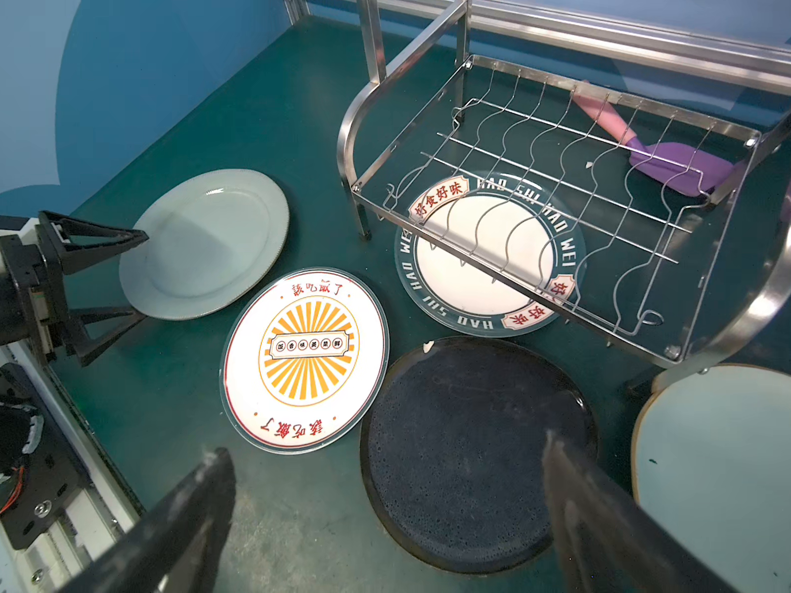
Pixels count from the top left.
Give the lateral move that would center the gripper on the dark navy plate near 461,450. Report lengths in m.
right 0.074
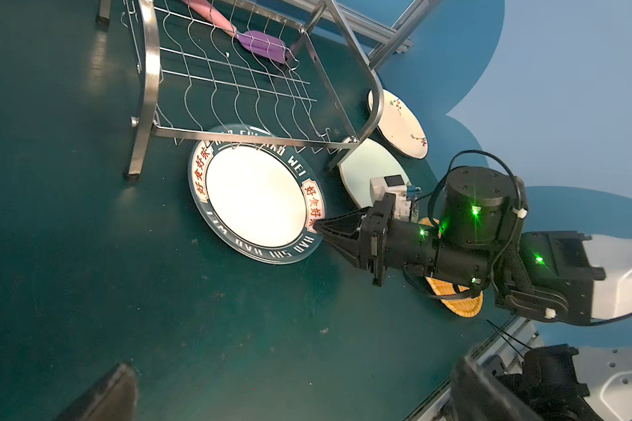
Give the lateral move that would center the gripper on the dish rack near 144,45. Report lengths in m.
left 0.115
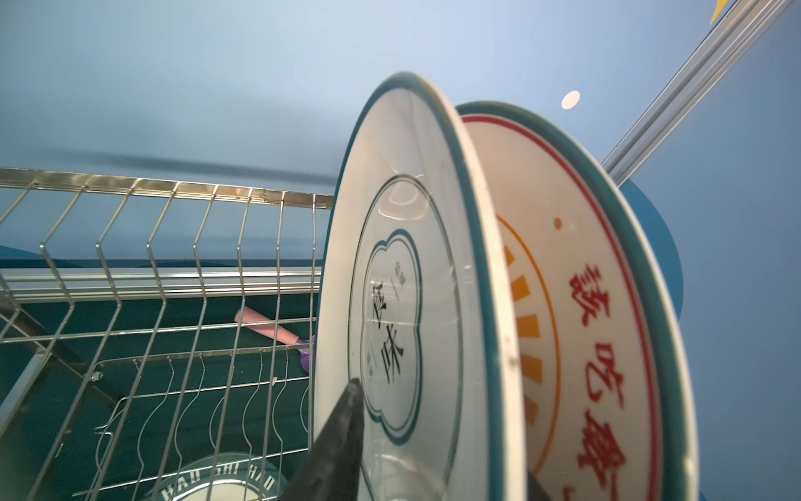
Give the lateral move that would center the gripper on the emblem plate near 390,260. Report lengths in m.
left 0.004
